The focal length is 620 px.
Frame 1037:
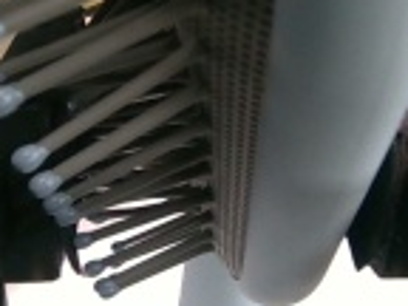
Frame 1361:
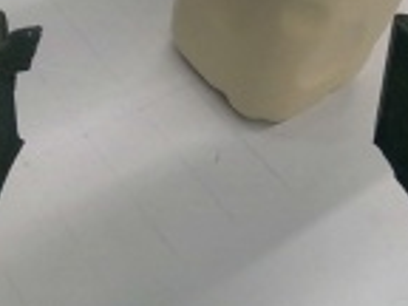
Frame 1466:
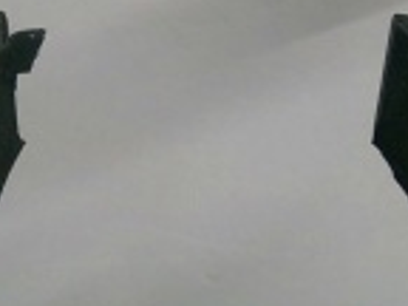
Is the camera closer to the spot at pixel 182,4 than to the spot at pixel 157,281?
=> no
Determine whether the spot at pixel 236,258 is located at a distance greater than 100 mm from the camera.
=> yes
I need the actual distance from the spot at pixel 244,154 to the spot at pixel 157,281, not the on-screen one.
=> 72 mm
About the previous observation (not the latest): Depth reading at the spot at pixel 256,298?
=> 250 mm
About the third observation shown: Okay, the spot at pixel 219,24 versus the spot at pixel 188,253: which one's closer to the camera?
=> the spot at pixel 188,253
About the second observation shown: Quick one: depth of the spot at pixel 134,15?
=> 325 mm
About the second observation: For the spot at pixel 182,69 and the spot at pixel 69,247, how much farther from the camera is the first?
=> 61 mm
